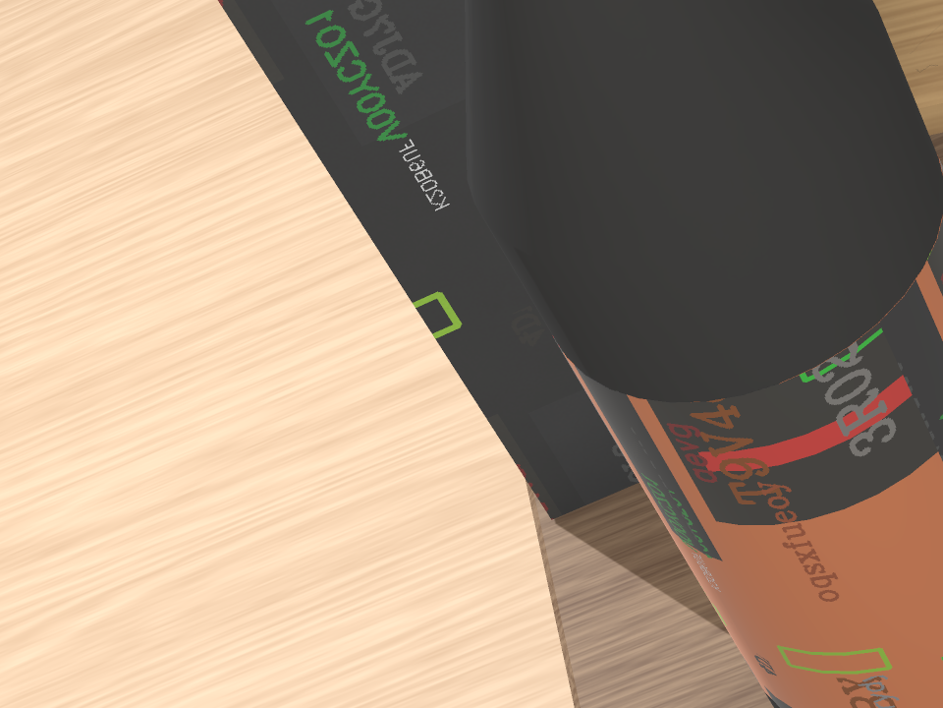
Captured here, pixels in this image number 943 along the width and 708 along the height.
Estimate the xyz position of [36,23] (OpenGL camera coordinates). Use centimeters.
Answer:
(-38.2, 29.0, -224.9)

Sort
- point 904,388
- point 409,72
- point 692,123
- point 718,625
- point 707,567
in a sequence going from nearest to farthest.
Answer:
point 692,123 < point 904,388 < point 707,567 < point 409,72 < point 718,625

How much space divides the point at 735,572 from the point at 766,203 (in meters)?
0.10

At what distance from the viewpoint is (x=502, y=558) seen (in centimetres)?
160.6

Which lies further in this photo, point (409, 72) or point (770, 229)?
point (409, 72)

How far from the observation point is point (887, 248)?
0.43 m

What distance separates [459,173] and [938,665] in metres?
0.15

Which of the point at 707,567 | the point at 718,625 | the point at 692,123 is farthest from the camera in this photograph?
the point at 718,625

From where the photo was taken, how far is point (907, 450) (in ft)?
1.49

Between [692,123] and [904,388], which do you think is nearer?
[692,123]

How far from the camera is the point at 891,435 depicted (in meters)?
0.45

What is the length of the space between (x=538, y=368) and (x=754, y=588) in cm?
13.7

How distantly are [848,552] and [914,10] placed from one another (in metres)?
0.27

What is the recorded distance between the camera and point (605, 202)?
16.22 inches

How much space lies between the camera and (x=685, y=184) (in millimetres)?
408

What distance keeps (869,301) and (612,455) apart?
8.15 inches

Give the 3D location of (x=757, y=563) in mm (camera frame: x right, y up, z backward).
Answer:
(53, -39, -475)

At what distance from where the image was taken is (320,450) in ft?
5.71

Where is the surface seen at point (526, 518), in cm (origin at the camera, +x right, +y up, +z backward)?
(3.5, -10.4, -162.0)

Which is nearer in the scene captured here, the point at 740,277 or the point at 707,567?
the point at 740,277

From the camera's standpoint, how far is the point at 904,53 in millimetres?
689

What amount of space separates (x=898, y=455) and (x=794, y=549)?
28 millimetres

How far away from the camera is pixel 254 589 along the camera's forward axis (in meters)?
1.68
